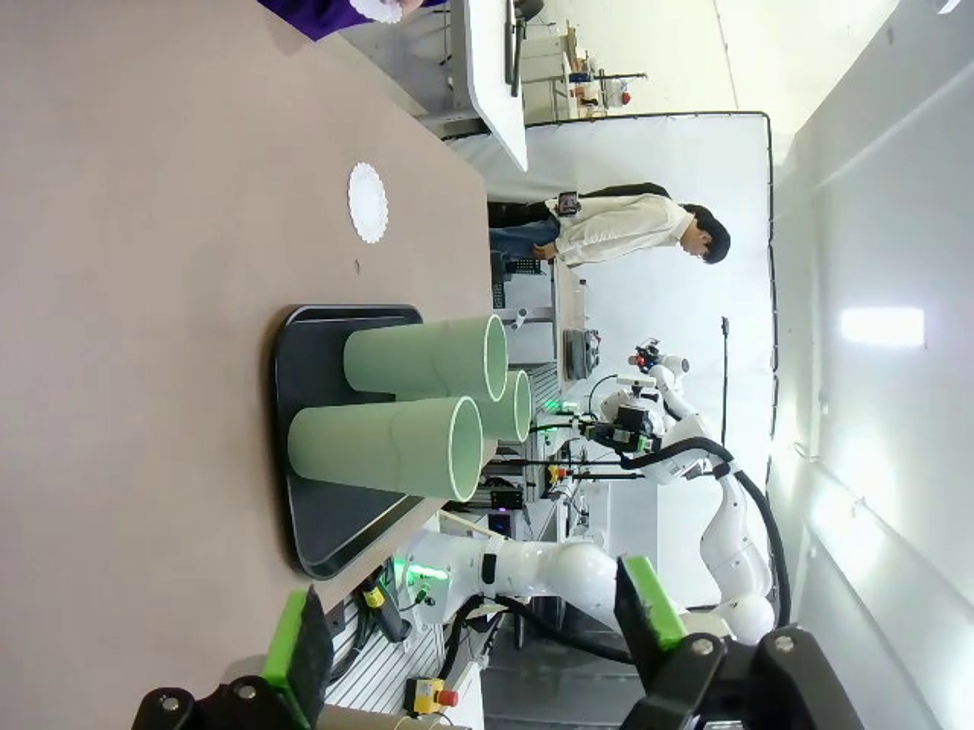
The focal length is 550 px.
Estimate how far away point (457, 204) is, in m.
1.018
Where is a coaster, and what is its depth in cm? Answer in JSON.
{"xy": [369, 203], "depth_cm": 64.0}
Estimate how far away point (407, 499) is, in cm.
74.3
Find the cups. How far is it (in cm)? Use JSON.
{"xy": [388, 444], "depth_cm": 42.0}
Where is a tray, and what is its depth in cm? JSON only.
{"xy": [327, 539], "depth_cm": 53.9}
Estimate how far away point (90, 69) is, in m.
0.238
